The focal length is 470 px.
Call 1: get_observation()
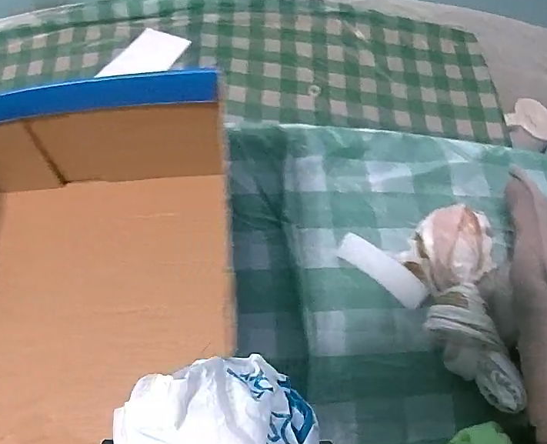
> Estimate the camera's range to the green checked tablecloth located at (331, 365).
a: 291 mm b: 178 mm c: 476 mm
a: 291 mm
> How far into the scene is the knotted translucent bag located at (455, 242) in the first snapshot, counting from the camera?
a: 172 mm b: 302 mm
b: 302 mm
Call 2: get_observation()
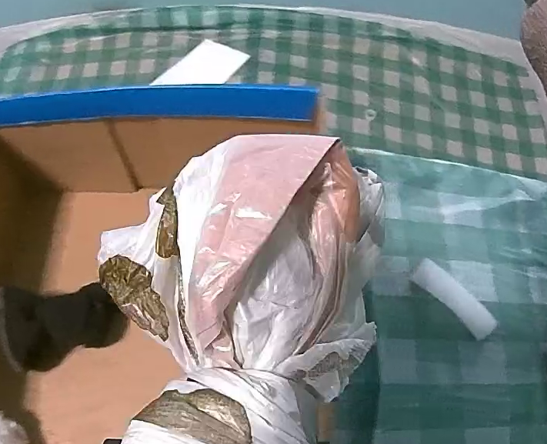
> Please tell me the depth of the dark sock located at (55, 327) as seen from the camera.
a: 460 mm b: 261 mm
b: 261 mm
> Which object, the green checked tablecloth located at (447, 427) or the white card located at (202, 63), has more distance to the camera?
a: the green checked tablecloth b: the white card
b: the white card
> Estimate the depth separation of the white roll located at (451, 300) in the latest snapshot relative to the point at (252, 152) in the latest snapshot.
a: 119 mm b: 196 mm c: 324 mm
b: 196 mm
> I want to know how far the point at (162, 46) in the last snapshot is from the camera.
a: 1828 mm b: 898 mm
b: 898 mm
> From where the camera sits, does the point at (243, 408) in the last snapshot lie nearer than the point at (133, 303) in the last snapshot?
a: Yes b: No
a: Yes
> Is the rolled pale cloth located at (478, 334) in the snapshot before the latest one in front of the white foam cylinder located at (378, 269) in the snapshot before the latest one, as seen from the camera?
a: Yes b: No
a: Yes
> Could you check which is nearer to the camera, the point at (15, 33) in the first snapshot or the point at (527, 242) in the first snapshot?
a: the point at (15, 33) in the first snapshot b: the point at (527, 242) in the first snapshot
b: the point at (527, 242) in the first snapshot
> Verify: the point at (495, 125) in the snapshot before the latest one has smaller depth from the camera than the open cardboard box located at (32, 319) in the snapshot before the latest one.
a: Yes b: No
b: No
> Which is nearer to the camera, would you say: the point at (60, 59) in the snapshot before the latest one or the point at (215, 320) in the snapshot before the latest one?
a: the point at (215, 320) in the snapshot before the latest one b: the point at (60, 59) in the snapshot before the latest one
a: the point at (215, 320) in the snapshot before the latest one
